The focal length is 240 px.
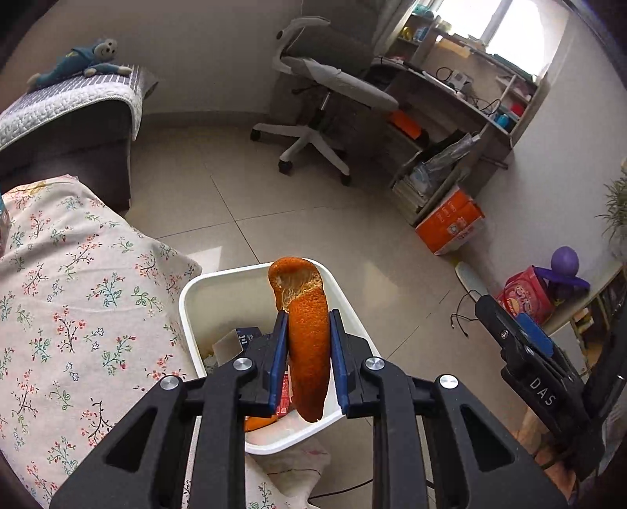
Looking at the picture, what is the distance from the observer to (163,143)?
2.796 feet

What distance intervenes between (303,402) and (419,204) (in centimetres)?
122.4

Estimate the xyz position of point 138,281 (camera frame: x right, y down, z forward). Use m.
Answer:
(-0.205, 0.027, 0.239)

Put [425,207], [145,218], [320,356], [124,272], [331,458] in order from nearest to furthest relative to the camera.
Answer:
1. [320,356]
2. [124,272]
3. [331,458]
4. [145,218]
5. [425,207]

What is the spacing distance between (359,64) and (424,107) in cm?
50.3

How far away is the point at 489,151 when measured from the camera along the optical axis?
956 millimetres

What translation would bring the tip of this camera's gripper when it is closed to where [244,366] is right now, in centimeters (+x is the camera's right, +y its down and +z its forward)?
(-2.3, 0.3, -5.2)

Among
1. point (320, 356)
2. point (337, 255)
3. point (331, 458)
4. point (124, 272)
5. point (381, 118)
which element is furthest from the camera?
point (381, 118)

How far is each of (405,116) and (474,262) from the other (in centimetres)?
96.4

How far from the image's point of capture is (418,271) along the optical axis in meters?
0.95

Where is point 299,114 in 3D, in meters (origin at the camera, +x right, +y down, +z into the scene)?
(-0.053, -0.855, 1.248)

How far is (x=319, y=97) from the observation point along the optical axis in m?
1.03

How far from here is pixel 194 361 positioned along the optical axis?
0.697ft

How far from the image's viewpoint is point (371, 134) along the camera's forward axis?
1.34 metres

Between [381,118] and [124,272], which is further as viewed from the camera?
[381,118]

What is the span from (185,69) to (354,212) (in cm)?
107.1

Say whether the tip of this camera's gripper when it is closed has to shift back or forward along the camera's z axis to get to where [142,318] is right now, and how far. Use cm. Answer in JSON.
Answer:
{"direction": "forward", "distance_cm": 8.6}

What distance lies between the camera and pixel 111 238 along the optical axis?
254 millimetres

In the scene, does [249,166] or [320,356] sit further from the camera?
[249,166]

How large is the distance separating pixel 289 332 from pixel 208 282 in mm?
211

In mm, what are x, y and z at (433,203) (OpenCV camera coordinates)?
(627, -283, 1079)

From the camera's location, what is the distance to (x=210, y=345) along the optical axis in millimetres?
373

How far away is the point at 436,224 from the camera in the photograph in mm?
1056

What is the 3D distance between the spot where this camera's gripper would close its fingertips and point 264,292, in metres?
0.23

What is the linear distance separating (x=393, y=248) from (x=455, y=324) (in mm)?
426

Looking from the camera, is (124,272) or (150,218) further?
(150,218)

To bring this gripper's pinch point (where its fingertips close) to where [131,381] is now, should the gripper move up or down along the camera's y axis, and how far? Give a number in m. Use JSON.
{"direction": "down", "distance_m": 0.089}
